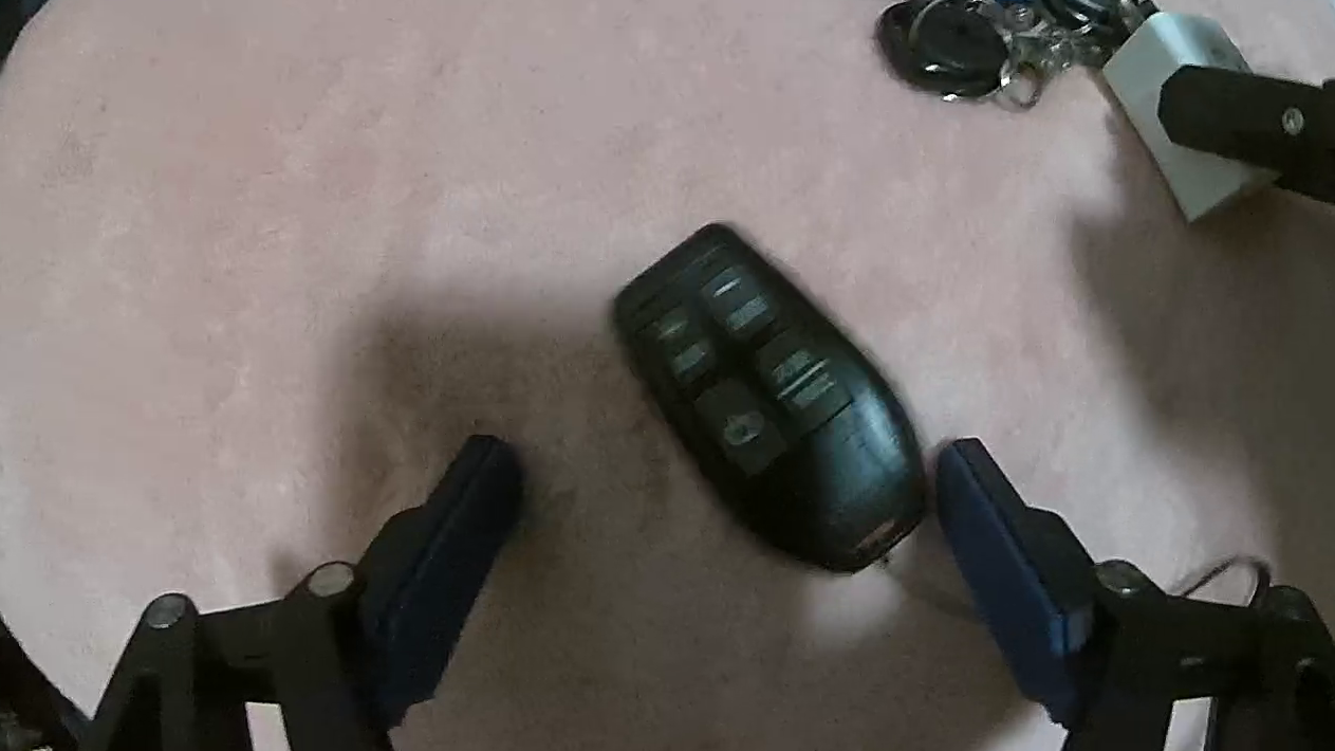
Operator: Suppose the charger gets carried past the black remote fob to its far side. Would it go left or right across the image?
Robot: left
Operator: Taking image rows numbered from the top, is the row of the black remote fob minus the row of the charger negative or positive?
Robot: positive
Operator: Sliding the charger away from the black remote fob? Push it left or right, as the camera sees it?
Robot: right
